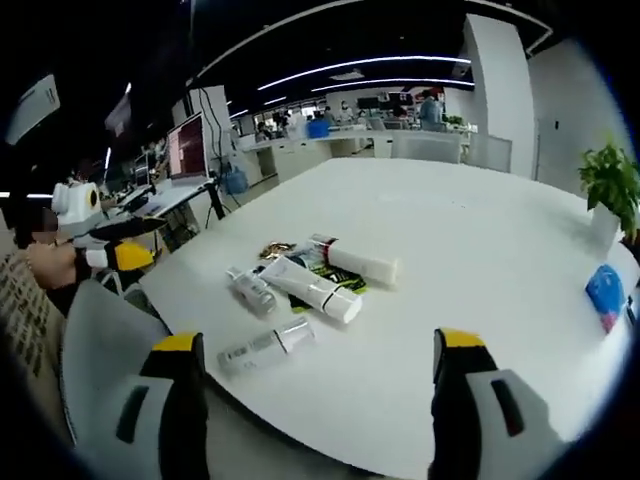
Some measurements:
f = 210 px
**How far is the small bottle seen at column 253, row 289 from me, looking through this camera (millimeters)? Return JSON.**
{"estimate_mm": 302}

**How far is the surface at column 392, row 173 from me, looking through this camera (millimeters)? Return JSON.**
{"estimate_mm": 793}

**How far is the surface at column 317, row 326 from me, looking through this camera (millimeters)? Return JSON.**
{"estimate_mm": 265}

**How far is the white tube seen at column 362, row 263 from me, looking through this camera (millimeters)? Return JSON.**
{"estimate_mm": 319}

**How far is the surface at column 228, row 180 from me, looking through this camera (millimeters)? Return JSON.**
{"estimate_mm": 3371}

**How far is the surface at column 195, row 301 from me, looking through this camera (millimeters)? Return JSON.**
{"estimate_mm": 335}

